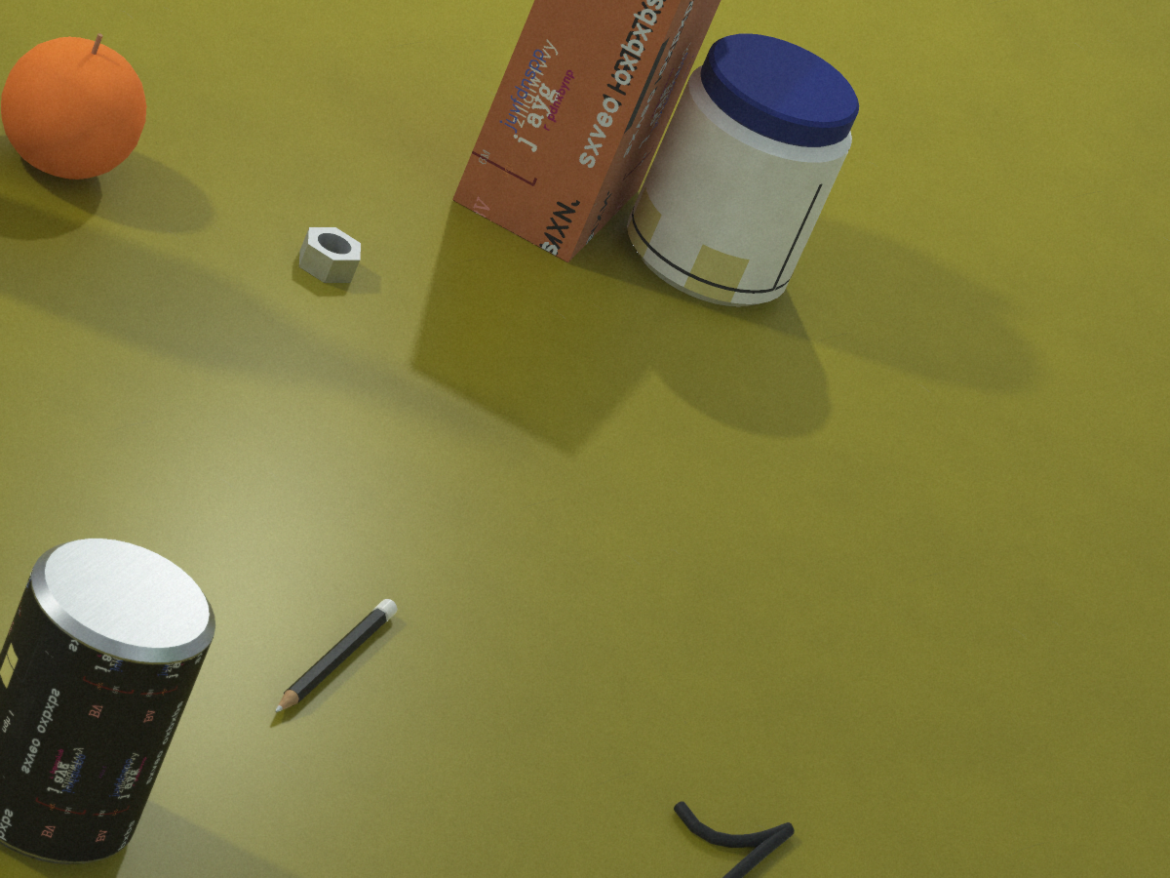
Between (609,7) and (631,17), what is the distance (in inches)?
0.45

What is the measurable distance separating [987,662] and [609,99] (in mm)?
334

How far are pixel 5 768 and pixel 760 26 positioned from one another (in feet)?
3.09

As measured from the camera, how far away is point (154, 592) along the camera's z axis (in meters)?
2.12

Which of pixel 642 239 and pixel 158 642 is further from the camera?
pixel 642 239

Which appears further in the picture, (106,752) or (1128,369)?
(1128,369)

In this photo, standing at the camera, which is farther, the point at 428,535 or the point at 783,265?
the point at 783,265

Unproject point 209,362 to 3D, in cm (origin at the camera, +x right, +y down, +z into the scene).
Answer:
(-16.9, -3.4, 247.3)

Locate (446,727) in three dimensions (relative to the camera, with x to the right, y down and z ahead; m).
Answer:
(-0.058, 0.121, 2.309)

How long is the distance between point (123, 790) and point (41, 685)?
58mm

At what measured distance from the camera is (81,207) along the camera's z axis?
254.2 centimetres

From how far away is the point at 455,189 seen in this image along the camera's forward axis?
267.9 centimetres

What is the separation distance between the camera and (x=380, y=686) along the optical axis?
2316mm

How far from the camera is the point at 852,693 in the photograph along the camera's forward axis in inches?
96.13

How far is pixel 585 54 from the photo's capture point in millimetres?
2610

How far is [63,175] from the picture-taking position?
254.0cm

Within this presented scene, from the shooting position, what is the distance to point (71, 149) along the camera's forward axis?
252.3 centimetres
